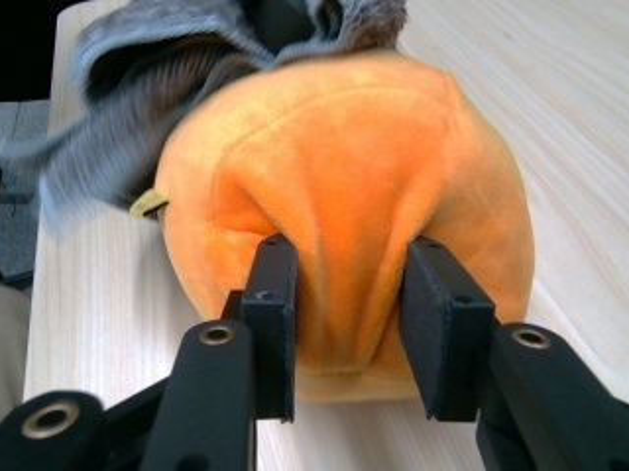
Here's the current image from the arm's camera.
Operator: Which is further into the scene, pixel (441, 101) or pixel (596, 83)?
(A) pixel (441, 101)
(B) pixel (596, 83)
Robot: (B) pixel (596, 83)
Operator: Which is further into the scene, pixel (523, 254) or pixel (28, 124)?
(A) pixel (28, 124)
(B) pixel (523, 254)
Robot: (A) pixel (28, 124)
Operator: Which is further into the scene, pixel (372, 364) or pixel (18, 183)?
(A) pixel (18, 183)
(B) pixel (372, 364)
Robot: (A) pixel (18, 183)
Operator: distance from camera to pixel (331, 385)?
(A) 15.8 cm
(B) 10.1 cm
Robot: (B) 10.1 cm
